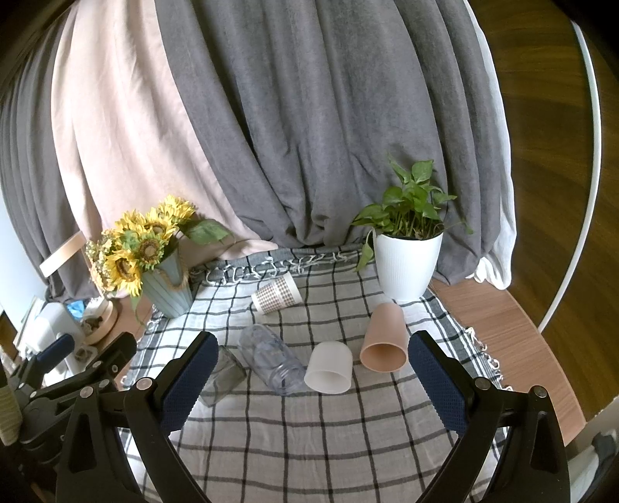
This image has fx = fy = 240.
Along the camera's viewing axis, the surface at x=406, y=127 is 38.0 cm out.
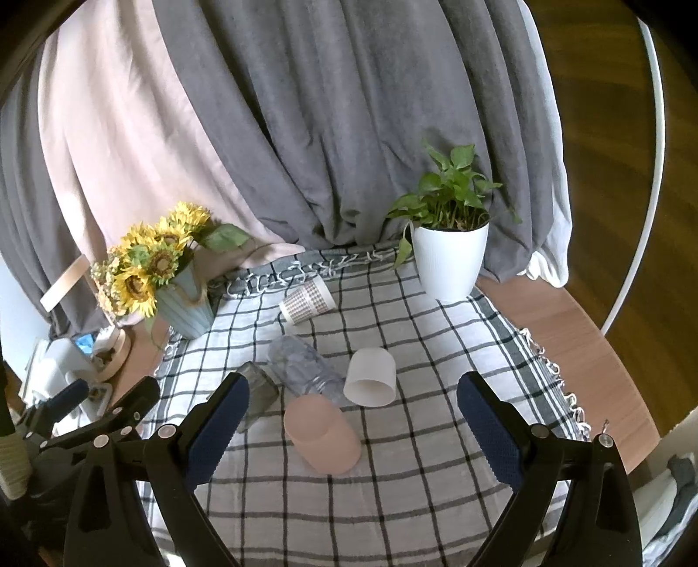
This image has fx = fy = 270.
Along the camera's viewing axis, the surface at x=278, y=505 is 25.5 cm out.
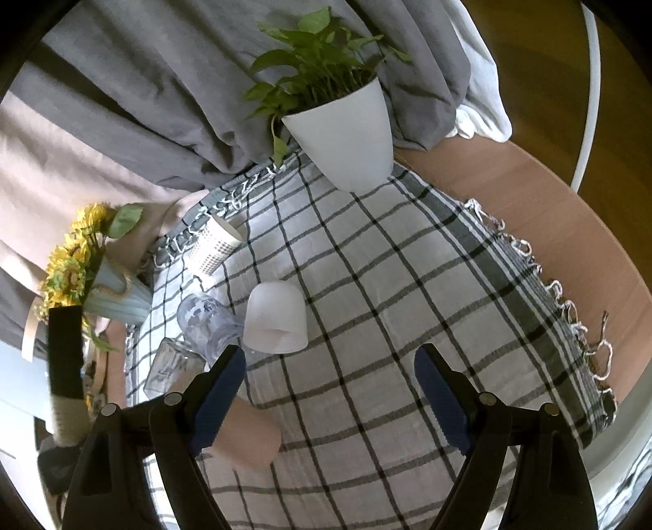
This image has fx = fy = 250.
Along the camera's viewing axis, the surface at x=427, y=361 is 9.8 cm out.
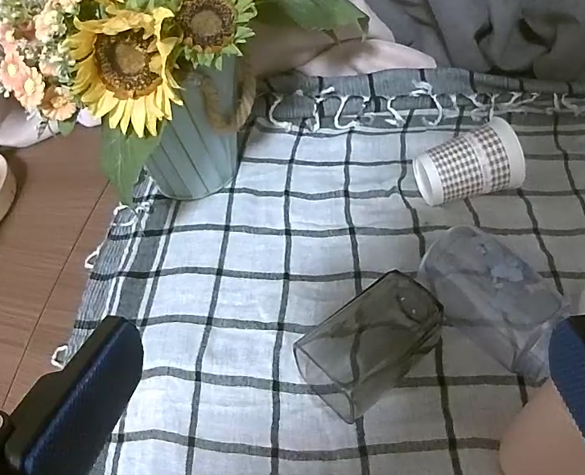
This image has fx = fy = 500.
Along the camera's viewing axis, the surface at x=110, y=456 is 32.9 cm out.
